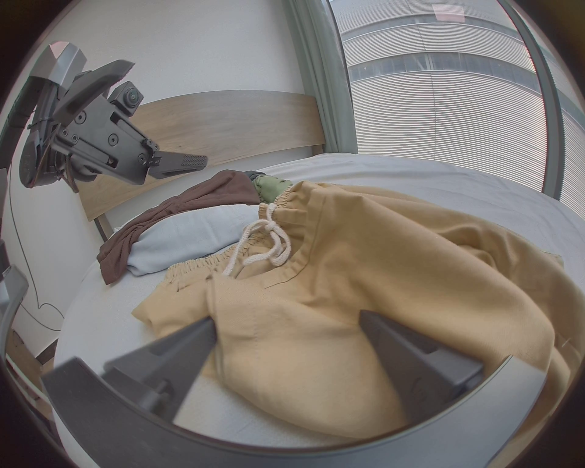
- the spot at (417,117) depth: 63.2 cm
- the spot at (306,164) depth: 73.3 cm
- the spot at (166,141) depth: 51.7 cm
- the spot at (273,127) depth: 83.4 cm
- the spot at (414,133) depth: 69.5 cm
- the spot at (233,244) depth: 20.4 cm
